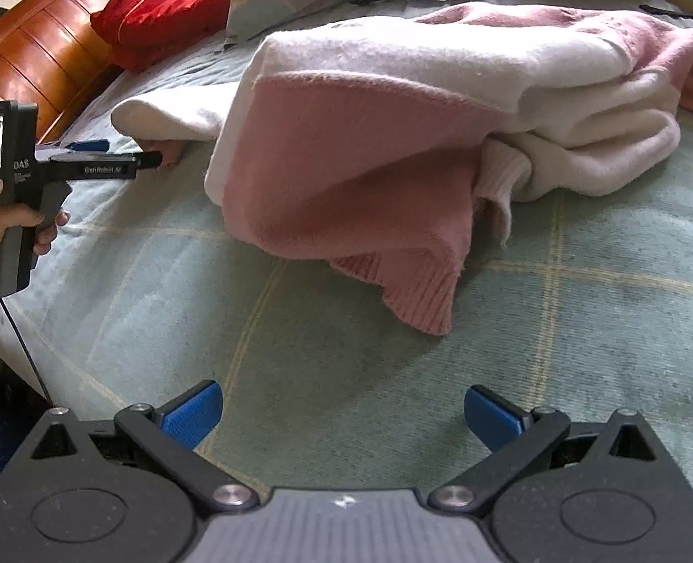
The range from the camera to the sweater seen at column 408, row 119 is 12.8 cm.
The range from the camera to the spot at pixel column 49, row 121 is 88.4 cm.
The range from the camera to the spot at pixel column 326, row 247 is 16.0 cm.
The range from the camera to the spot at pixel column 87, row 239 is 37.6 cm.
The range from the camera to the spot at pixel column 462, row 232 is 14.9 cm.
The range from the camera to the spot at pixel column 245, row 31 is 58.3 cm.
